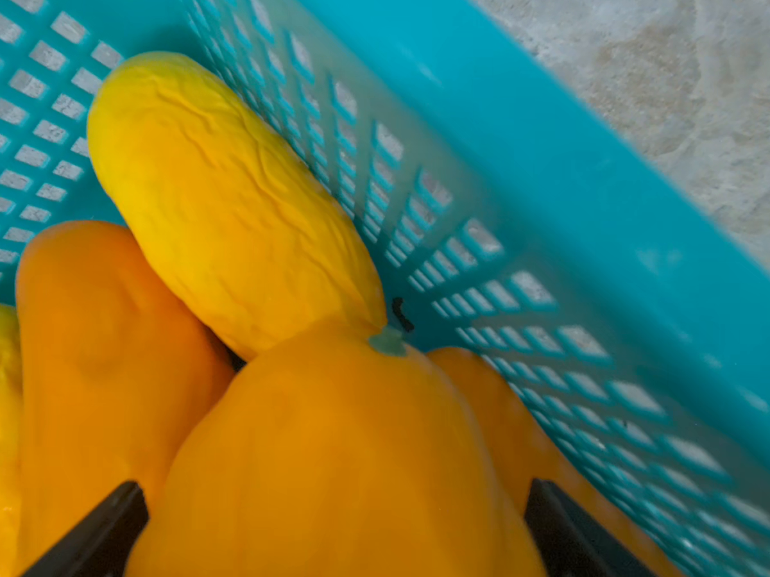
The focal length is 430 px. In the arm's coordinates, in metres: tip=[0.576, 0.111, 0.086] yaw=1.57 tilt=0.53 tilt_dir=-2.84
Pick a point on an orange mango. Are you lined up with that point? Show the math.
Orange mango: pixel (328, 438)
Where the gripper would land: (346, 503)
Error right in the picture ≈ 0.001 m
Error up in the picture ≈ 0.021 m
Picture right, in the arm's axes = (cos(yaw), sin(yaw)) = (cos(1.57), sin(1.57)) = (0.001, 1.000)
Picture up, in the arm's axes = (-sin(yaw), cos(yaw)) = (-1.000, 0.001)
Move = error right × picture right + error up × picture up = 0.001 × (0.001, 1.000) + 0.021 × (-1.000, 0.001) = (-0.021, 0.001) m
Target = tip + move = (0.576, 0.111) + (-0.021, 0.001) = (0.555, 0.112) m
Distance to move = √((-0.021)² + 0.001²) = 0.021 m
Lined up (within 0.02 m)? 0.021 ≥ 0.02, so no
